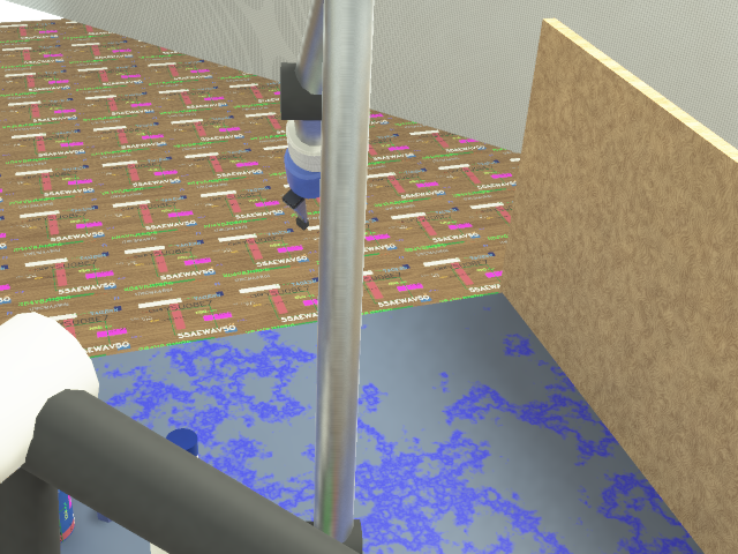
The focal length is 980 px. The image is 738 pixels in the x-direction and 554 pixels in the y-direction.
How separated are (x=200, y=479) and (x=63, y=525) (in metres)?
0.71

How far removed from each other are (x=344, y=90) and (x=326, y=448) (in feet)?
1.23

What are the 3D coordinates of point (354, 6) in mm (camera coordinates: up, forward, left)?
(231, 837, 12)

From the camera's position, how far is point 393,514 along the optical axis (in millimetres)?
1260

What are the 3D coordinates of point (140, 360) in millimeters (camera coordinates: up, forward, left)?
(-126, 1484, 346)

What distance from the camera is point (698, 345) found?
3.897 ft

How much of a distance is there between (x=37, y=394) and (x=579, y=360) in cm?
106.5

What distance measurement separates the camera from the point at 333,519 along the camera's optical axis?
105.1 centimetres

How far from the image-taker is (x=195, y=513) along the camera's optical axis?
0.53 m

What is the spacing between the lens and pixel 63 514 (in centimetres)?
116.7

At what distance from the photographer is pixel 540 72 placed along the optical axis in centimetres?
145.9

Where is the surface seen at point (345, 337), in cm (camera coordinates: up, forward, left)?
(-5.9, 96.5, 2.3)

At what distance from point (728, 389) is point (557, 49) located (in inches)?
21.46

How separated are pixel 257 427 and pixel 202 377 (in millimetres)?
137

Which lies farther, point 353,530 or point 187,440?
point 353,530

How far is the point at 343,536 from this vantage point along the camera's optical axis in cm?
106.3

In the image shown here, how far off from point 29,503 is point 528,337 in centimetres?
111.6

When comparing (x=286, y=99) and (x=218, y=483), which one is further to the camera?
(x=286, y=99)

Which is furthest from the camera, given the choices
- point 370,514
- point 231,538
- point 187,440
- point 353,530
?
point 370,514

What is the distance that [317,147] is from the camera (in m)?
1.03

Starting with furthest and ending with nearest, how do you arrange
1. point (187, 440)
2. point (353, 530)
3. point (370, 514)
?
point (370, 514), point (353, 530), point (187, 440)

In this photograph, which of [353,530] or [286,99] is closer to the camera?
[286,99]

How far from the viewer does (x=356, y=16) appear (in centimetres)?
84.2
